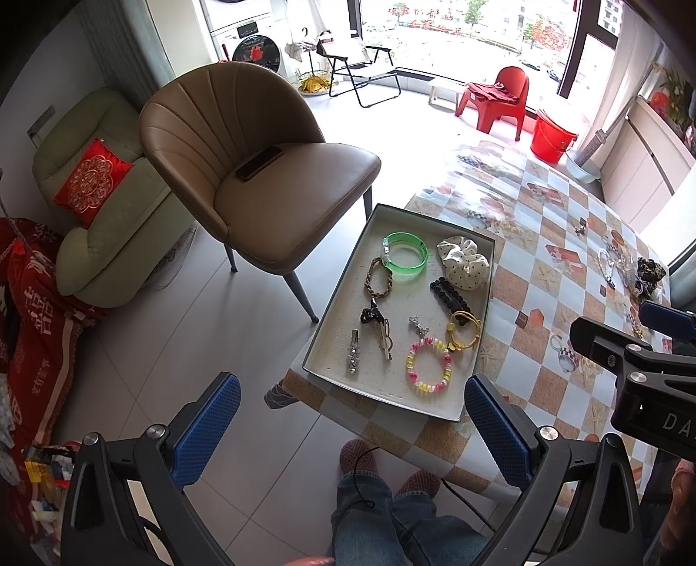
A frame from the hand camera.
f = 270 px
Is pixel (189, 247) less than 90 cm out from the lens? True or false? false
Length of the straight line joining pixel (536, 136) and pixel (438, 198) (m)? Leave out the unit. 1.621
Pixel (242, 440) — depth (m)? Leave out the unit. 0.818
